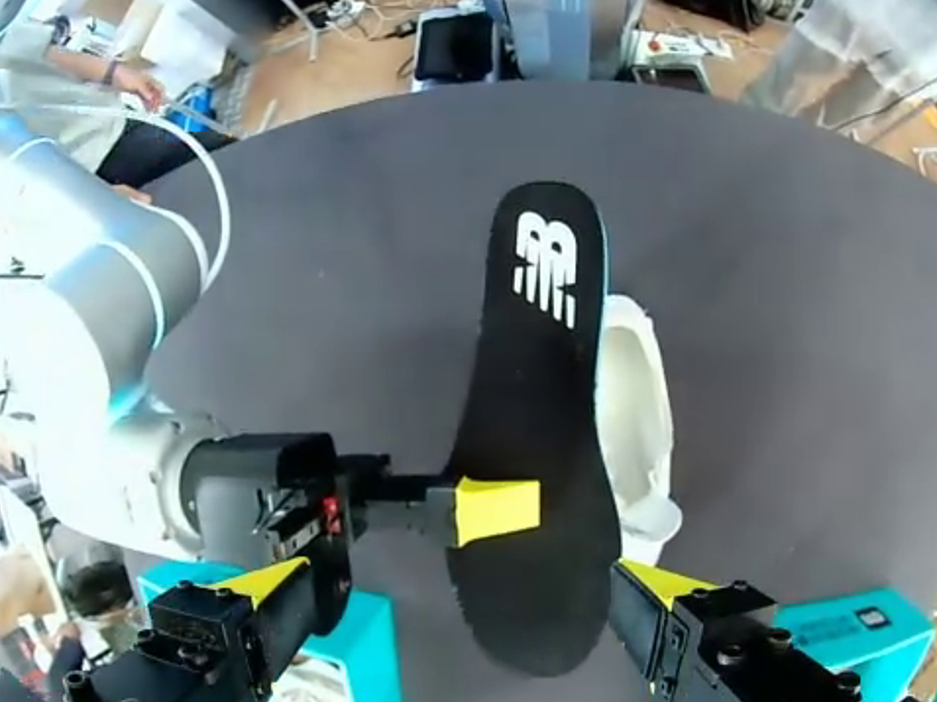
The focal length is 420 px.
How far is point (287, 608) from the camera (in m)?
0.090
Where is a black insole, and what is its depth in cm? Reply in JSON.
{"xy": [531, 586], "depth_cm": 18.2}
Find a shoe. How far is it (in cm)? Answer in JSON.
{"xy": [631, 394], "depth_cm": 33.4}
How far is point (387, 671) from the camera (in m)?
0.470
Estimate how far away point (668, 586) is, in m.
0.083
